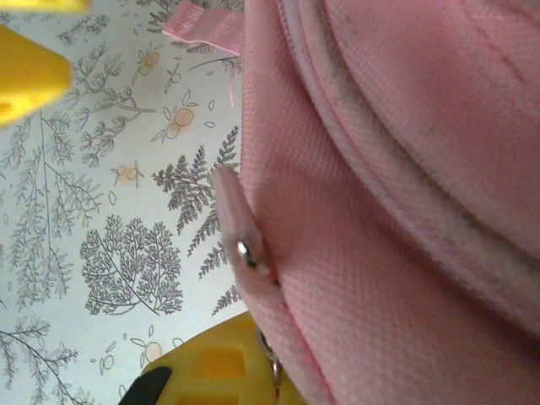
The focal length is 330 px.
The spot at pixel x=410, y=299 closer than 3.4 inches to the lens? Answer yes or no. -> Yes.
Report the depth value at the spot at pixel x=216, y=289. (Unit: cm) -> In this image, the depth of the spot at pixel x=216, y=289 is roughly 15 centimetres.
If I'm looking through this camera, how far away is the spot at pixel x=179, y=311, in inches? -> The spot at pixel x=179, y=311 sits 6 inches from the camera.
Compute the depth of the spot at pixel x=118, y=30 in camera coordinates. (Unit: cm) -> Seen from the camera, the spot at pixel x=118, y=30 lies at a depth of 23 centimetres.
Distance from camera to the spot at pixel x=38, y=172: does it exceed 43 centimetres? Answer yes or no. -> No.
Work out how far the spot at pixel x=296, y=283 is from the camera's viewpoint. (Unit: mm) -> Relative to the camera, the spot at pixel x=296, y=283 sits at a depth of 64 millimetres.
